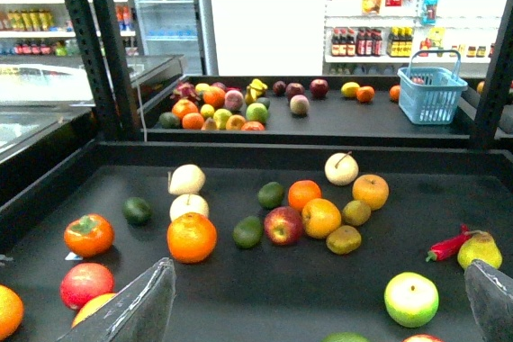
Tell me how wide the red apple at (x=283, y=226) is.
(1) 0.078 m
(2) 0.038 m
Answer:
1
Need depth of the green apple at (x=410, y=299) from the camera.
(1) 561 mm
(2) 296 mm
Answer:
1
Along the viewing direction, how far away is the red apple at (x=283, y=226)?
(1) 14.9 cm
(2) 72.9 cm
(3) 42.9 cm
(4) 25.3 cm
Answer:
2
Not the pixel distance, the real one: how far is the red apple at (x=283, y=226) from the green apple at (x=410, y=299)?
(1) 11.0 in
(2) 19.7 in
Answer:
1
